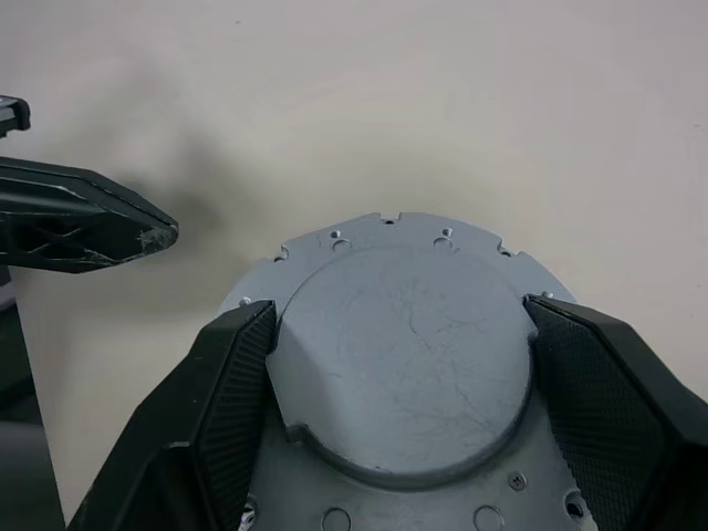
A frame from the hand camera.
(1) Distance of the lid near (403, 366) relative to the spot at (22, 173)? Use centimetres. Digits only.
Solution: 12.5
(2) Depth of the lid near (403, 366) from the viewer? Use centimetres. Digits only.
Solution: 8.6
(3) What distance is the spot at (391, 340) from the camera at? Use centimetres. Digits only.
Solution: 9.0
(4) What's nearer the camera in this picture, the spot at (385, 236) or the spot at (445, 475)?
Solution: spot at (445, 475)
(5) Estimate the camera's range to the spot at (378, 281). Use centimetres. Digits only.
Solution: 9.8
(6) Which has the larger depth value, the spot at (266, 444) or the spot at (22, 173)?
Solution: spot at (22, 173)
